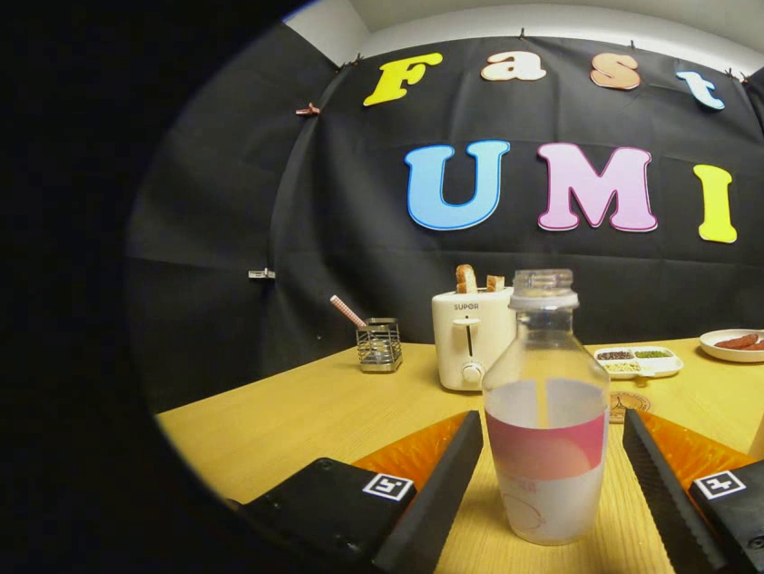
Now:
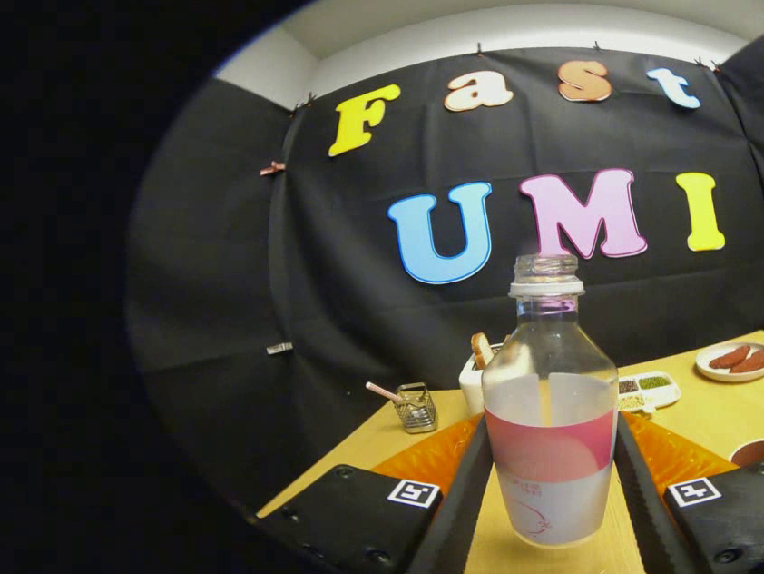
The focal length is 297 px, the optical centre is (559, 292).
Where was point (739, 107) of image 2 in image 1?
[762, 116]
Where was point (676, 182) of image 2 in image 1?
[693, 171]
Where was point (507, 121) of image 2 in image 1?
[537, 94]
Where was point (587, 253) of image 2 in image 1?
[595, 222]
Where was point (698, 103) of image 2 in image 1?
[722, 105]
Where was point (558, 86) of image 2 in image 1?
[590, 72]
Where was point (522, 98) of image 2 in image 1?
[554, 77]
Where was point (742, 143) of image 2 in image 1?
[762, 150]
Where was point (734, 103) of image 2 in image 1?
[758, 111]
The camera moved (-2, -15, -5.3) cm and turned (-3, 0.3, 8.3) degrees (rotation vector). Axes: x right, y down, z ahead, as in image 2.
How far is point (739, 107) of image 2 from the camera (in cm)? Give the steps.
In image 1: (762, 116)
Lens distortion: too large to triangulate
Depth by eye ≈ 89.1 cm
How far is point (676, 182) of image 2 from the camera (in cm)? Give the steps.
In image 1: (693, 171)
Lens distortion: too large to triangulate
Depth by eye ≈ 86.9 cm
